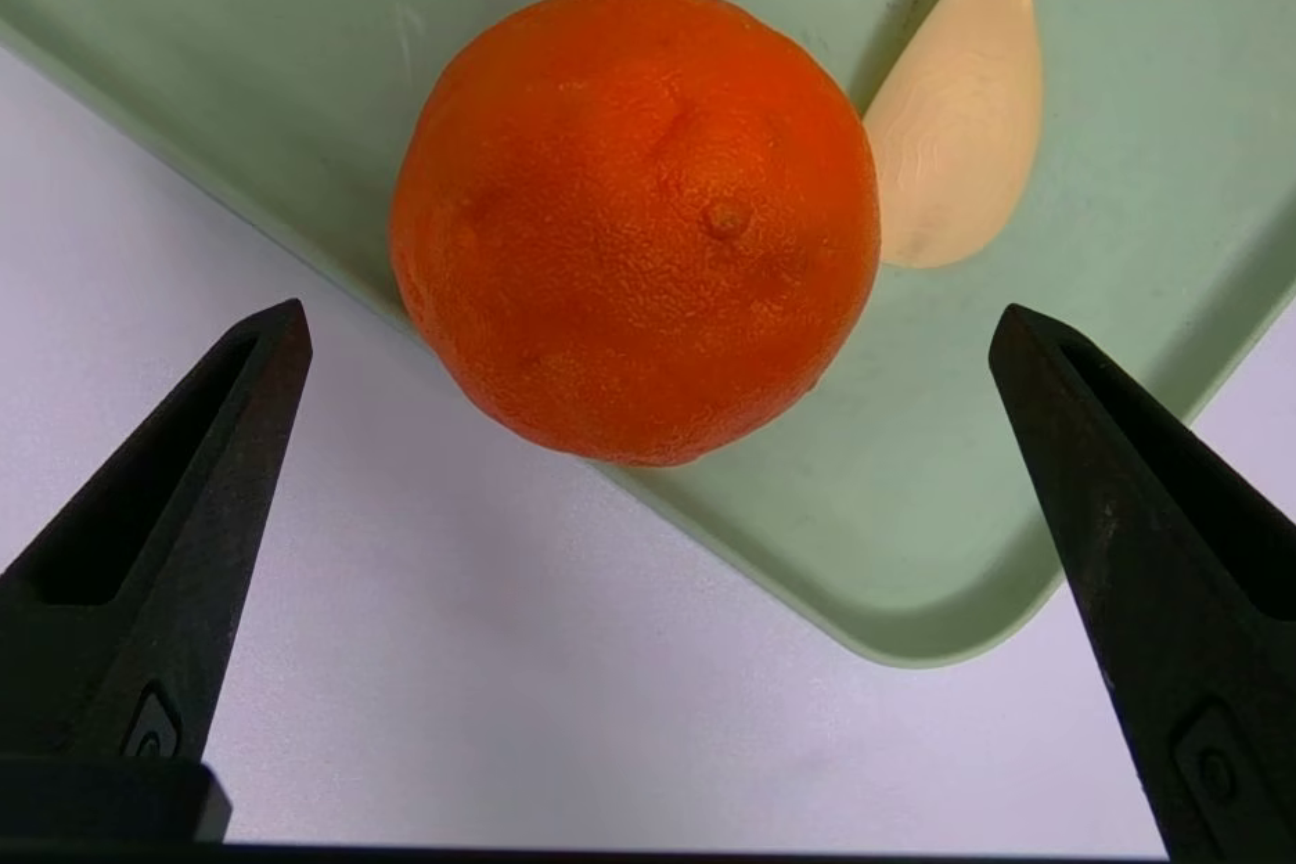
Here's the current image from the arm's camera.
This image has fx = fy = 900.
Do you think the green tray or the orange is closer to the camera?
[A] the green tray
[B] the orange
=> B
Jaw opening for the orange?
[A] 11.3 cm
[B] 6.7 cm
=> B
